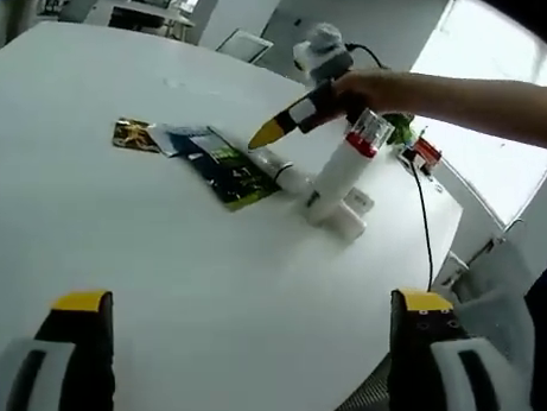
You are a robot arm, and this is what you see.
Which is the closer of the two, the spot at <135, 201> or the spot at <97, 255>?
the spot at <97, 255>
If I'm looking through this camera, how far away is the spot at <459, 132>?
182.3 cm
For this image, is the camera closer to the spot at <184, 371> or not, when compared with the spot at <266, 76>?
yes
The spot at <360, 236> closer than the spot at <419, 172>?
yes
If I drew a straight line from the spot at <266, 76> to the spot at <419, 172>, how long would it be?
102.3 cm
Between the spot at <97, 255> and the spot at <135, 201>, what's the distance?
7.4 cm
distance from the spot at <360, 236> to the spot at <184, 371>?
32.3 cm
